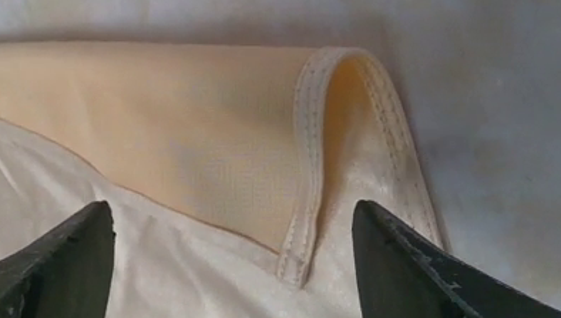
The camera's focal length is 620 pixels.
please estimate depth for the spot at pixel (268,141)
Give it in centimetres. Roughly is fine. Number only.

18

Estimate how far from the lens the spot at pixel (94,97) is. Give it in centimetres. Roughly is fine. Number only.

21

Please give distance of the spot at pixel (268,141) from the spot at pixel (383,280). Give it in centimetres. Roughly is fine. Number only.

7

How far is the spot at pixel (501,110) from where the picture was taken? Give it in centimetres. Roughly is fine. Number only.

14

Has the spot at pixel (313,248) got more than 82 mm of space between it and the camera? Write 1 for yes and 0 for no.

1

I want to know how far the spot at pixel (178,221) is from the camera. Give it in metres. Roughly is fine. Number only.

0.21

